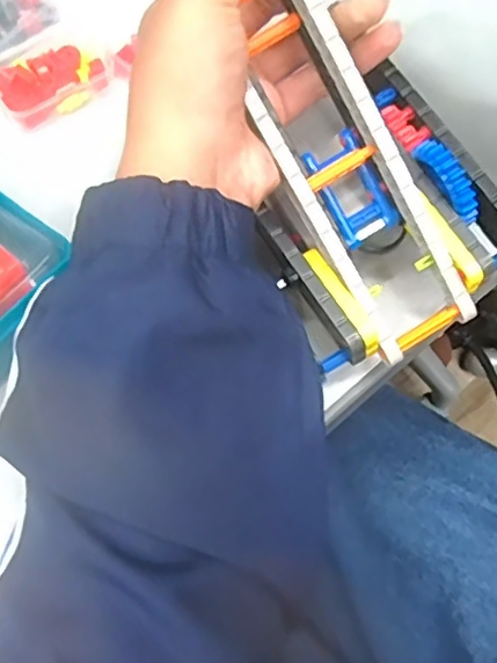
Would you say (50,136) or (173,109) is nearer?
(173,109)

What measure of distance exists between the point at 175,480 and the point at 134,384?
33mm

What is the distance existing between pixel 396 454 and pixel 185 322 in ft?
0.81

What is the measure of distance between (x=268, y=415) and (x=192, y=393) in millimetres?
31

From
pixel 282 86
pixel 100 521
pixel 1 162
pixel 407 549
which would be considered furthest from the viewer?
pixel 407 549

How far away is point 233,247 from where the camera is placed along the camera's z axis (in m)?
0.23

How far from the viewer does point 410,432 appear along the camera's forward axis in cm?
43.3

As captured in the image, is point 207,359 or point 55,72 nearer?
point 207,359

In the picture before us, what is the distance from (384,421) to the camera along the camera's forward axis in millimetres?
440

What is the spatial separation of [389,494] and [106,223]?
0.850ft

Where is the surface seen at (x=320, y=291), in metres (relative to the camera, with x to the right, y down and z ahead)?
(0.030, -0.016, 0.275)

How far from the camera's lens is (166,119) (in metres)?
0.23

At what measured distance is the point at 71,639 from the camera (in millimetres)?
183

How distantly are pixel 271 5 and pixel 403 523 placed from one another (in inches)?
11.23

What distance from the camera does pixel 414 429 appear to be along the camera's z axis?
1.436 ft

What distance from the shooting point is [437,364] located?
0.86m

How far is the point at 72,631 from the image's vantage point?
18.5 cm

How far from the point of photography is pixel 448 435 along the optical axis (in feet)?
1.43

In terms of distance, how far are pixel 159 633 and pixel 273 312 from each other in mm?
109

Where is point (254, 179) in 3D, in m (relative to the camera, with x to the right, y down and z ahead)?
(0.002, -0.057, 0.249)

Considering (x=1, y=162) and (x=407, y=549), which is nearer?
(x=1, y=162)

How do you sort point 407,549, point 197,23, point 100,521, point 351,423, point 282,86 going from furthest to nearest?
point 351,423, point 407,549, point 282,86, point 197,23, point 100,521

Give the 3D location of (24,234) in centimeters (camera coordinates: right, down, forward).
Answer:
(-9.3, -4.0, 27.4)
